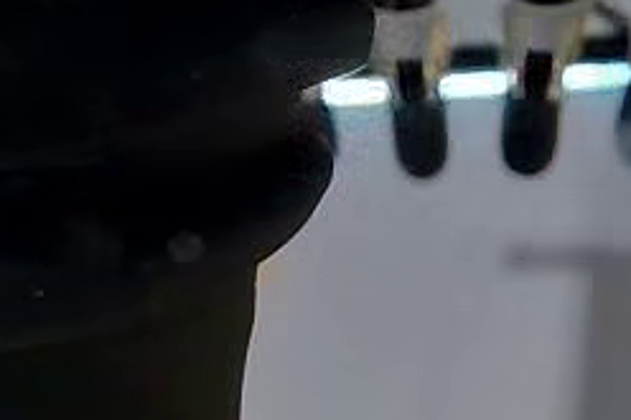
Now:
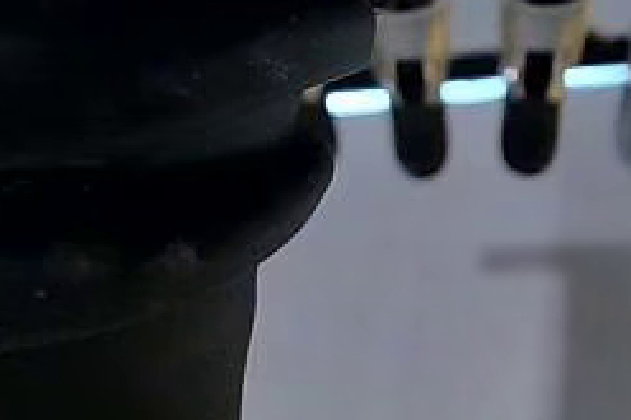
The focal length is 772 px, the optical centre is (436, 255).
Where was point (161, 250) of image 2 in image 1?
on the gripper
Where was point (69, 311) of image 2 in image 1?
on the gripper
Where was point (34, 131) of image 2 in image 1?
on the gripper
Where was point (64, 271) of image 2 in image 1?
on the gripper
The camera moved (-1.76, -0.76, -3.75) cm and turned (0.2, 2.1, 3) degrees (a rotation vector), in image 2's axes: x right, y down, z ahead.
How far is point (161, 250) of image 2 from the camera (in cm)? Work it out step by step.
Match in image 1: it moves with the camera, so can't triangulate
Estimated depth ≈ 6.1 cm
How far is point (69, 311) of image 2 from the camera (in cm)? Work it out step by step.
Match in image 1: it moves with the camera, so can't triangulate
Estimated depth ≈ 6.0 cm
